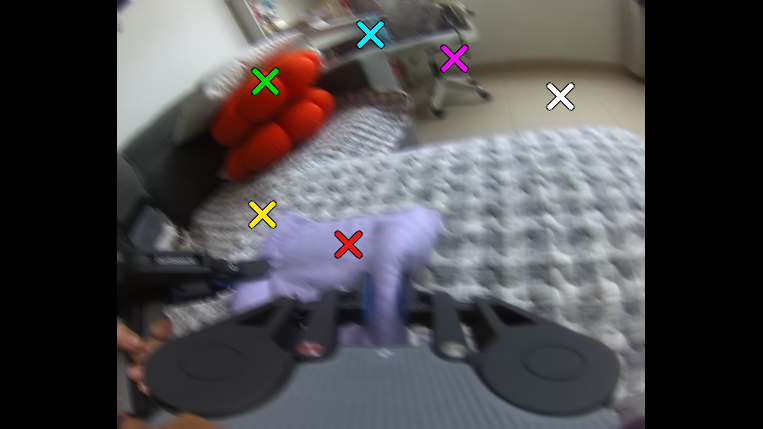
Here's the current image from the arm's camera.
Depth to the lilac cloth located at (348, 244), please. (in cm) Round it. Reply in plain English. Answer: The z-distance from the camera to the lilac cloth located at (348, 244) is 18 cm.
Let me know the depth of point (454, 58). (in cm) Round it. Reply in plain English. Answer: Seen from the camera, point (454, 58) lies at a depth of 165 cm.
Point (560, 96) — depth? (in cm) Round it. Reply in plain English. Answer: The depth of point (560, 96) is 102 cm.
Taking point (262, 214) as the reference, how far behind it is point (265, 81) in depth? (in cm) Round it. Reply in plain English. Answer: The extra depth of point (265, 81) over point (262, 214) is 10 cm.
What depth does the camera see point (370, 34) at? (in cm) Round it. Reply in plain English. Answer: The z-distance from the camera to point (370, 34) is 144 cm.
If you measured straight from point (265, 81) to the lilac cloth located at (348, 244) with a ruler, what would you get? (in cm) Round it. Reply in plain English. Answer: Straight-line distance, point (265, 81) to the lilac cloth located at (348, 244): 51 cm.
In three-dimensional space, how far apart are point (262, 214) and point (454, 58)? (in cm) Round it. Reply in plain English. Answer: The segment joining point (262, 214) and point (454, 58) has a length of 201 cm.
